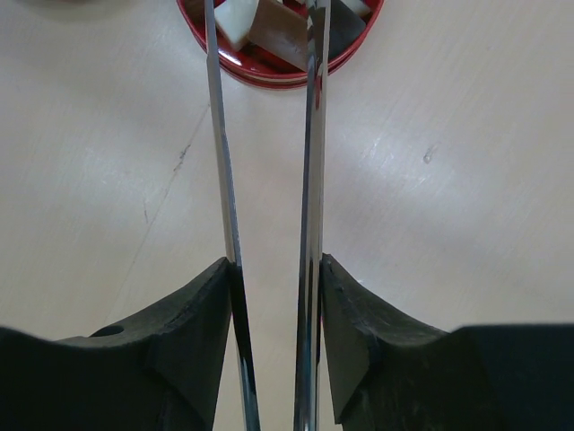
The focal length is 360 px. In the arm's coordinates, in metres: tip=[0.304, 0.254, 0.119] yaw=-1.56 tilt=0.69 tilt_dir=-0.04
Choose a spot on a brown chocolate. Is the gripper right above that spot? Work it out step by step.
Brown chocolate: at (278, 30)
Spot straight below the gripper: (275, 222)
Gap right in the image: about 0.003 m
Gap up in the image: about 0.104 m
Image right, in the arm's axes = (cos(yaw), sin(yaw)) = (cos(-1.56), sin(-1.56)) = (0.011, -1.000)
Image up, in the arm's axes = (-sin(yaw), cos(yaw)) = (1.000, 0.011)
Move = gap right * image right + gap up * image up = 0.003 * (0.011, -1.000) + 0.104 * (1.000, 0.011) = (0.104, -0.002) m
Goal = tip + move = (0.304, 0.254) + (0.104, -0.002) = (0.408, 0.252) m
Length of the move = sqrt(0.104^2 + (-0.002)^2) = 0.104 m
Lined up (within 0.02 m)? 0.104 >= 0.02, so no
